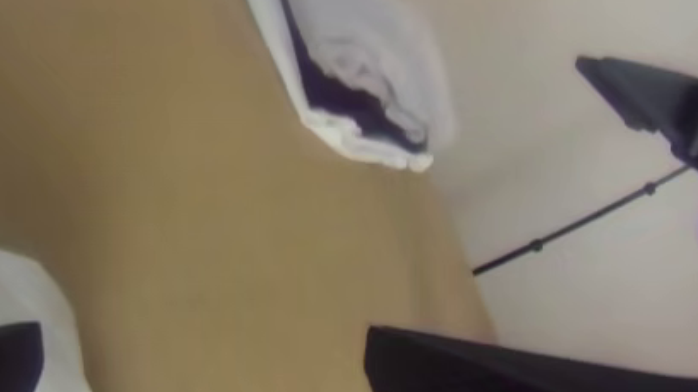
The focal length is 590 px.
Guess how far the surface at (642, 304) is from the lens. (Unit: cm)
That's 149.2 centimeters.
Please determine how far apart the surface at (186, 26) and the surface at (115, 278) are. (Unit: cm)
Somewhere around 25.6 centimeters.
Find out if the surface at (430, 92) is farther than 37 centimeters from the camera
yes
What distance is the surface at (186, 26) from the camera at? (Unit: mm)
About 462 millimeters from the camera.
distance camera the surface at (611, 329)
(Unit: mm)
Somewhere near 1534 millimeters.
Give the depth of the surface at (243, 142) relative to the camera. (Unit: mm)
The depth is 454 millimeters.
